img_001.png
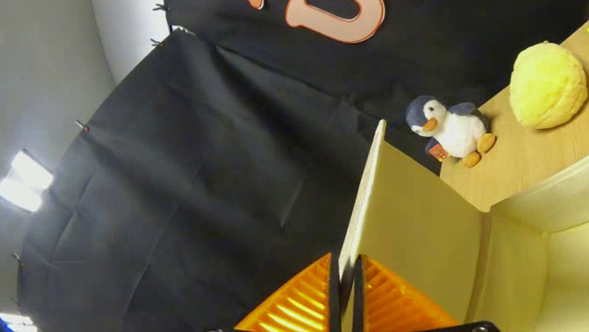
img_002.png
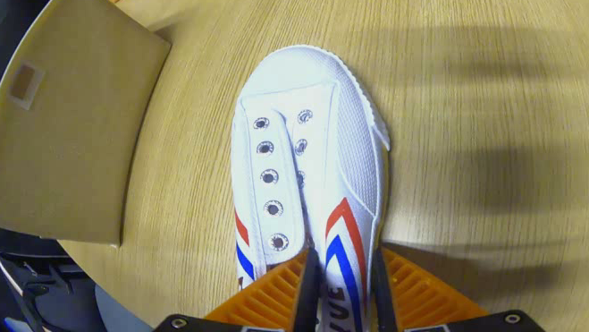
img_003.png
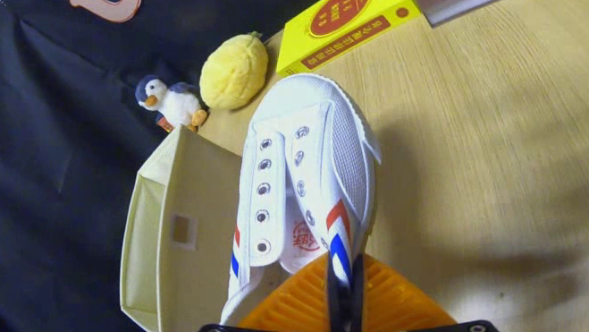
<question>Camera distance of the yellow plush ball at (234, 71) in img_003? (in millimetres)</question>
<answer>539 millimeters</answer>
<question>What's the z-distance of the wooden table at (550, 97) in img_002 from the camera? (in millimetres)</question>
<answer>124 millimeters</answer>
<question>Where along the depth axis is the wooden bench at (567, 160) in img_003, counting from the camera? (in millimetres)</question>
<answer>156 millimeters</answer>
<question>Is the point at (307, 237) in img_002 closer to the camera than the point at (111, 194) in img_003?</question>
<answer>Yes</answer>
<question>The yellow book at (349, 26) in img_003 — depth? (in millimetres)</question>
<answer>401 millimeters</answer>
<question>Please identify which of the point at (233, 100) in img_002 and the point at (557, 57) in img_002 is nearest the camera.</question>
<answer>The point at (557, 57) in img_002</answer>
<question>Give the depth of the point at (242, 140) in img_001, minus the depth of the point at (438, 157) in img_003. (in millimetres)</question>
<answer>851 millimeters</answer>
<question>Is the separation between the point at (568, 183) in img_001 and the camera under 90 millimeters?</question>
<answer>No</answer>
